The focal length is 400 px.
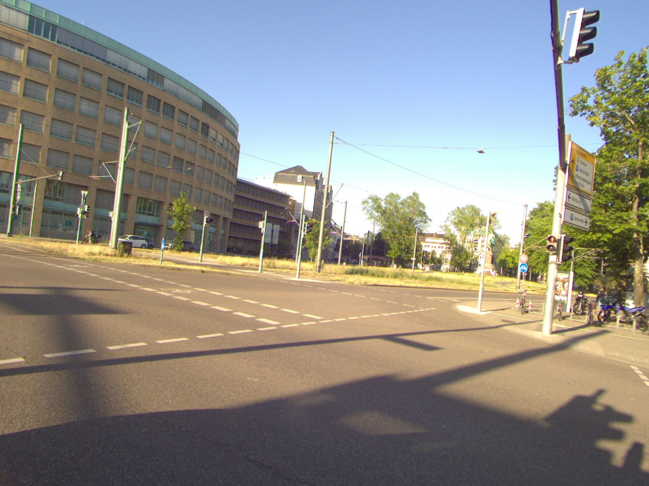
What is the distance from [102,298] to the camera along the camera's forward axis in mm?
8647

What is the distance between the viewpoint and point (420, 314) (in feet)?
46.5

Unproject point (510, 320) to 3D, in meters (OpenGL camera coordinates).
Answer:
(7.44, -3.01, -15.78)

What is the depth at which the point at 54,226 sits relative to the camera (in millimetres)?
49897

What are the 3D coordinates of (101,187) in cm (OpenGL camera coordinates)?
(-2918, 691, -5305)

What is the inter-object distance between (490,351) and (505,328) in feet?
17.6

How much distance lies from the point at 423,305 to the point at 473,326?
4977 mm

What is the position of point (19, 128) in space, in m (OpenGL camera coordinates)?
(-34.83, 12.55, -46.77)

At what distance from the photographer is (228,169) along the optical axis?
78.8m

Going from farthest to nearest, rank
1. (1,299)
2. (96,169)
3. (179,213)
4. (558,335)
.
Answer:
(96,169)
(179,213)
(558,335)
(1,299)

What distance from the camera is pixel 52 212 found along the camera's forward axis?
2117 inches

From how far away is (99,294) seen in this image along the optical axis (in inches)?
359

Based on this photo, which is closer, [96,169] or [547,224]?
[96,169]

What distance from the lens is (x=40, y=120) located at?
48.0 metres

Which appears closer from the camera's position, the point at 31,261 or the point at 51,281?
the point at 51,281

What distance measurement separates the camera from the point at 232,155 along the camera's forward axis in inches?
3167

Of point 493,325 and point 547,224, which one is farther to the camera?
point 547,224

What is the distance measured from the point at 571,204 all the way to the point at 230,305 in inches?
423

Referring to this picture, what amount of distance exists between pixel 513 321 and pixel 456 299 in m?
8.04

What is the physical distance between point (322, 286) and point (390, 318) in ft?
27.7

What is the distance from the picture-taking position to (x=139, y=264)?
18.5m

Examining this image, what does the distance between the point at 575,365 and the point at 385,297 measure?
11.2m

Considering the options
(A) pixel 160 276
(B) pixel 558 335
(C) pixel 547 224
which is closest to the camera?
(B) pixel 558 335
